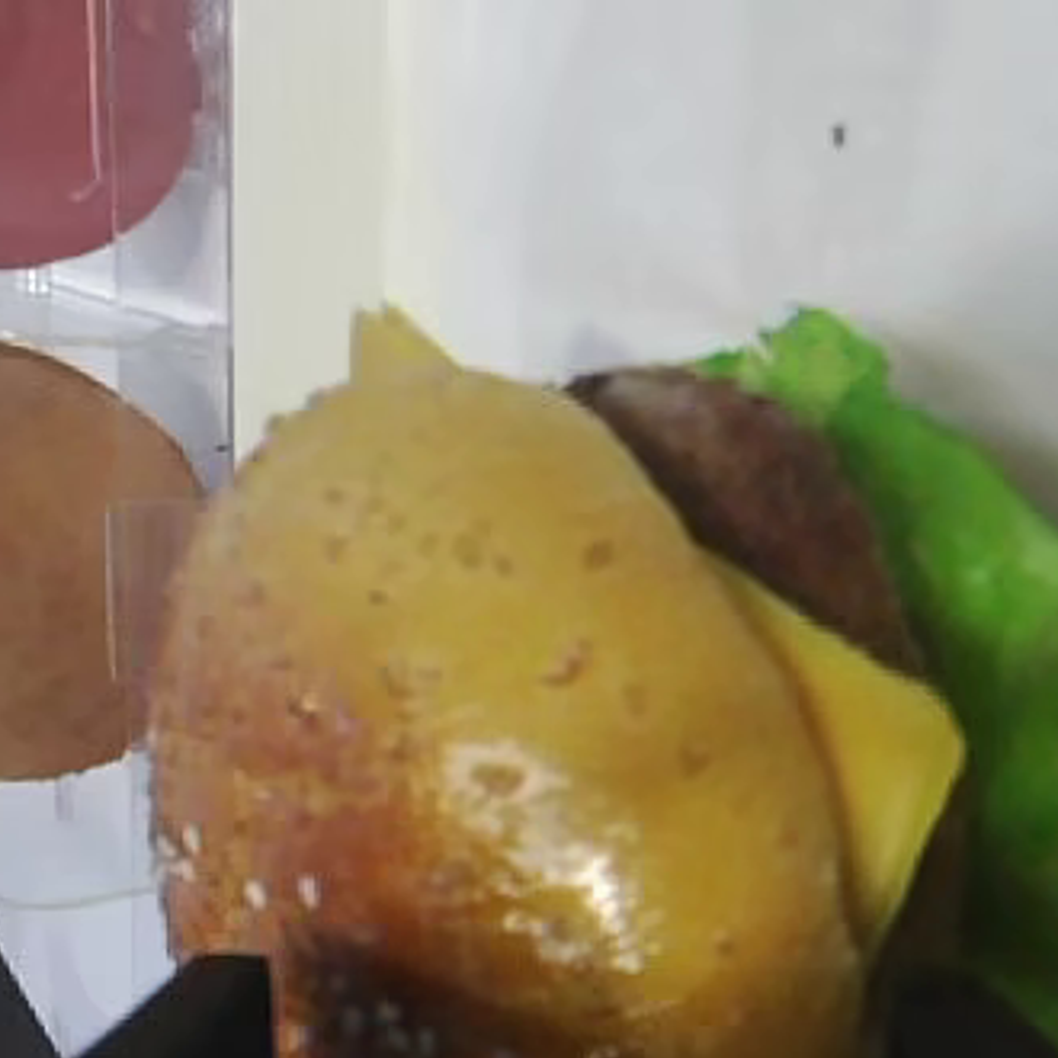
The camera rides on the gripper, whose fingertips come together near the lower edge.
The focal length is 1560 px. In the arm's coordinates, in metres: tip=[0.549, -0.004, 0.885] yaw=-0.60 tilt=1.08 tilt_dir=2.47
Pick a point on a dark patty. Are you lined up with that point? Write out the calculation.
Dark patty: at (755, 482)
Spot straight below the gripper: (596, 1042)
Error right in the picture ≈ -0.017 m (measured parallel to the ground, though from here the point appears right of the landing spot)
Error up in the picture ≈ 0.039 m
Picture right, in the arm's axes = (cos(yaw), sin(yaw)) = (cos(-0.60), sin(-0.60)) = (0.825, -0.565)
Picture up, in the arm's axes = (-sin(yaw), cos(yaw)) = (0.565, 0.825)
Move = error right × picture right + error up × picture up = -0.017 × (0.825, -0.565) + 0.039 × (0.565, 0.825) = (0.008, 0.042) m
New position = tip + move = (0.549, -0.004) + (0.008, 0.042) = (0.557, 0.038) m
Distance to move = √(0.008² + 0.042²) = 0.043 m
Lined up (within 0.02 m)? 0.043 ≥ 0.02, so no
